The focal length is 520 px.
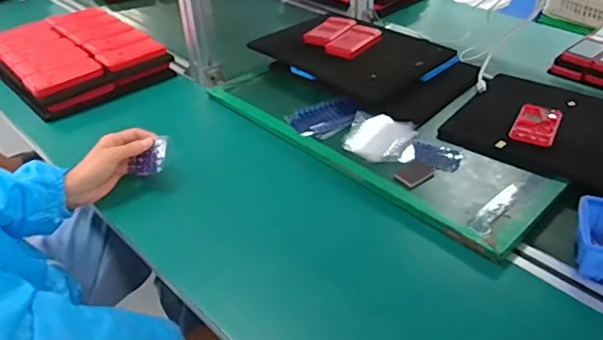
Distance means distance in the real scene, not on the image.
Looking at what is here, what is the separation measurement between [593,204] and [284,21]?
1101 millimetres

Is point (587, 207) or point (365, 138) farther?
point (365, 138)

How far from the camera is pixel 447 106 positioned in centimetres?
88.6

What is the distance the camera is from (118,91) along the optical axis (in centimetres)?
101.5

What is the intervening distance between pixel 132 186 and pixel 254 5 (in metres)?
0.93

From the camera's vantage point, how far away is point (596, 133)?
77.7cm

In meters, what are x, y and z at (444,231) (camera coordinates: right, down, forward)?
(0.185, 0.078, 0.652)

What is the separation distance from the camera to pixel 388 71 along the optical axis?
921 millimetres

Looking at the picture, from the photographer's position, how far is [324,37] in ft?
3.33

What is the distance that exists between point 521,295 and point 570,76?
0.61 metres

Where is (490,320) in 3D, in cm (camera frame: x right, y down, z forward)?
(21.0, 16.6, 56.0)

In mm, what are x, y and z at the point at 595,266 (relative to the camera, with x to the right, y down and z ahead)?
(346, 113, 581)

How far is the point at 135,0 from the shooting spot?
1473mm

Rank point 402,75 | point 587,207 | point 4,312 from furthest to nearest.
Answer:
point 402,75 > point 587,207 > point 4,312

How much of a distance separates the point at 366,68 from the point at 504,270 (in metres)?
0.46

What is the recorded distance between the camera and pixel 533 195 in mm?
682

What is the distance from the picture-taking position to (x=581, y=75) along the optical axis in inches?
38.17

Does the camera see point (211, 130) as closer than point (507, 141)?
No

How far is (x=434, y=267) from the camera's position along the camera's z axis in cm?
62.2

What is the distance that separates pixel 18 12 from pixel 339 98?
1.07m

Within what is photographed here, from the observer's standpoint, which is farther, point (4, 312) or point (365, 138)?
point (365, 138)

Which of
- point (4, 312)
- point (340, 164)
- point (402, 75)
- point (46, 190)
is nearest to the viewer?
point (4, 312)

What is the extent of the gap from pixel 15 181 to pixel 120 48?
1.475ft
